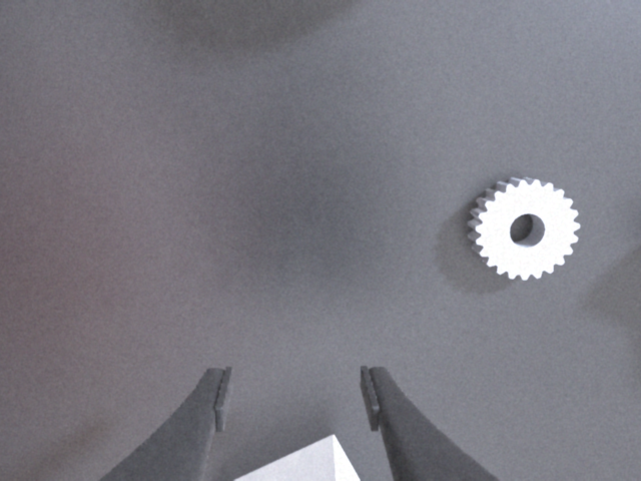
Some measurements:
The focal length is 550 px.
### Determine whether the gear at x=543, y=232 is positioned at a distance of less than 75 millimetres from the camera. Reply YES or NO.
NO

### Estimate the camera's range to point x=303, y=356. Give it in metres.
0.174 metres

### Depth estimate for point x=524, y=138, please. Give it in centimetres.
16.2 centimetres

